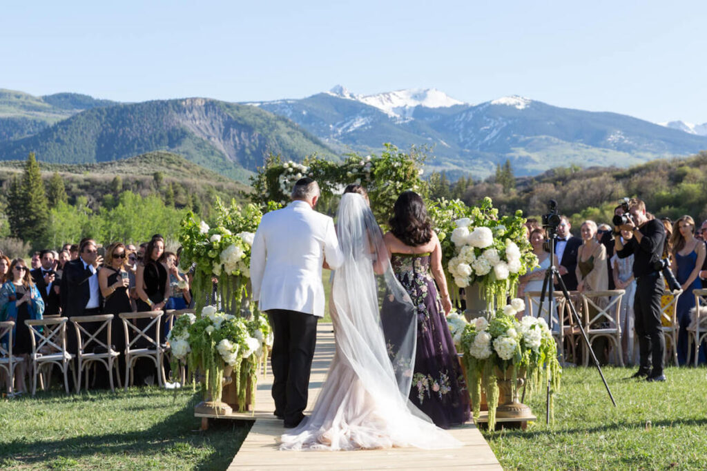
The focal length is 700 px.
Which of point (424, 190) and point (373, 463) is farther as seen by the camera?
point (424, 190)

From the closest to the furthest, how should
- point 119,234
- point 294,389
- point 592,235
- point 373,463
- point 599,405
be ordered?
point 373,463, point 294,389, point 599,405, point 592,235, point 119,234

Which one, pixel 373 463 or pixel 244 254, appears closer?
pixel 373 463

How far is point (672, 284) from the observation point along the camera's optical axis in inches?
337

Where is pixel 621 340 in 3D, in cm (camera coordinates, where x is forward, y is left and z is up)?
(896, -341, -134)

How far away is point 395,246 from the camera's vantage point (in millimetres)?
5465

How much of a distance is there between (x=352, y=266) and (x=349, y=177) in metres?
8.51

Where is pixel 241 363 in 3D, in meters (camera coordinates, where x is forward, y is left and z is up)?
(5.88, 0.93, -1.07)

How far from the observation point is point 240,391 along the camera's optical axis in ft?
19.4

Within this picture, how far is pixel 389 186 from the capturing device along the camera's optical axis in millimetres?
13531

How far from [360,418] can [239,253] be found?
1886 millimetres

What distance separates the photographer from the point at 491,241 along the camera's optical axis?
594cm

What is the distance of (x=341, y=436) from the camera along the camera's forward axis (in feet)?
15.9

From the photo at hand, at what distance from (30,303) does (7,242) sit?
6578cm

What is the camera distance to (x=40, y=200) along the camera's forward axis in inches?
2963

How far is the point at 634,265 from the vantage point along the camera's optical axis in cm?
771

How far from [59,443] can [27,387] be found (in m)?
3.47

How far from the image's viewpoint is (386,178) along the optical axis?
1352 cm

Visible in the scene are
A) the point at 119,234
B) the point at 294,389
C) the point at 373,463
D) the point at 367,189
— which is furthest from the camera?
the point at 119,234

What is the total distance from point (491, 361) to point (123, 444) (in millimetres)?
3104

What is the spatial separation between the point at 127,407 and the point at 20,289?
271 cm

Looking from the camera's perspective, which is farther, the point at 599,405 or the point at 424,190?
the point at 424,190

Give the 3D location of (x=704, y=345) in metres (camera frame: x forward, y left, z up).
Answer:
(9.11, -4.54, -1.43)
